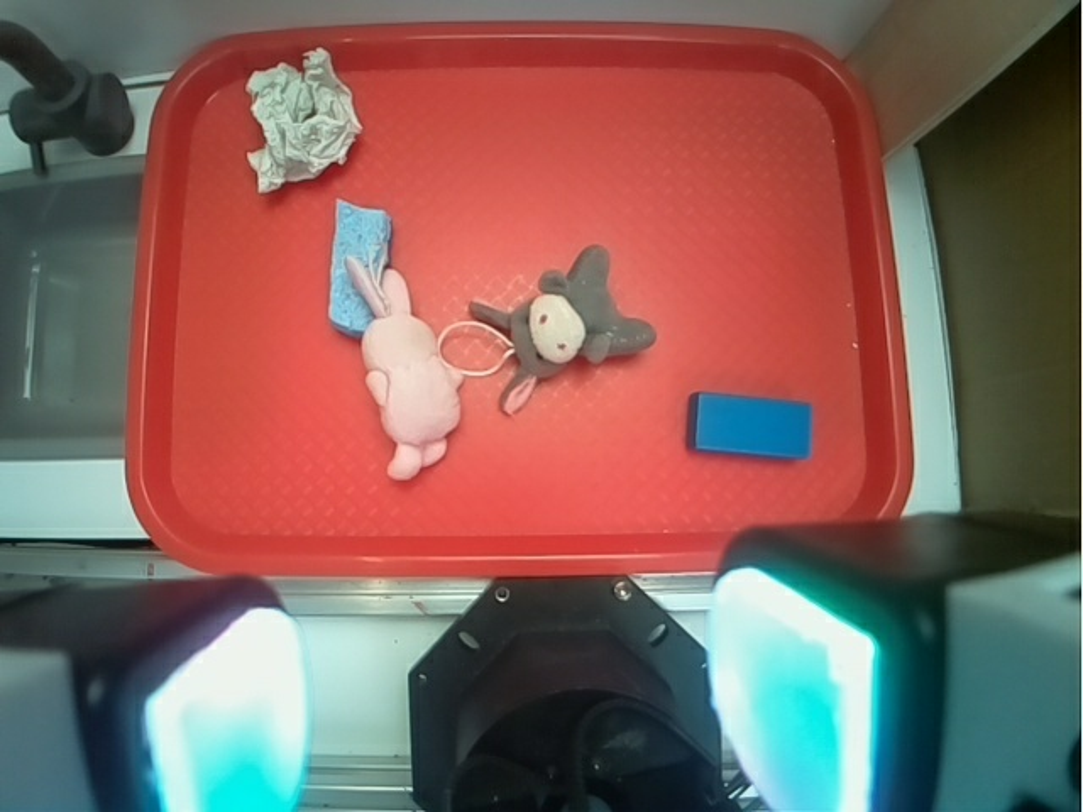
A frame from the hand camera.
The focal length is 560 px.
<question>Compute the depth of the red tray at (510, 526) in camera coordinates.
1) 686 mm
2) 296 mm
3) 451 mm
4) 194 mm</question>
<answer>2)</answer>
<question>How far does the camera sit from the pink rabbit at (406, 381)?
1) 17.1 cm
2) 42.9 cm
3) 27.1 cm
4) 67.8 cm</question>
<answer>3)</answer>
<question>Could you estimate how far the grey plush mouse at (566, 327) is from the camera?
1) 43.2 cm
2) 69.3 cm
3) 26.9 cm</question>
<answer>3)</answer>
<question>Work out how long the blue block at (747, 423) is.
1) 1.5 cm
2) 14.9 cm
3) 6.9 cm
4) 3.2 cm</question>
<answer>3)</answer>
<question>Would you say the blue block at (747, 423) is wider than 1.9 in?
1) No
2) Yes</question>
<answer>1)</answer>
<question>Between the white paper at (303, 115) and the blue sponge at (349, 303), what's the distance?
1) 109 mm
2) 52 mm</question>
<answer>1)</answer>
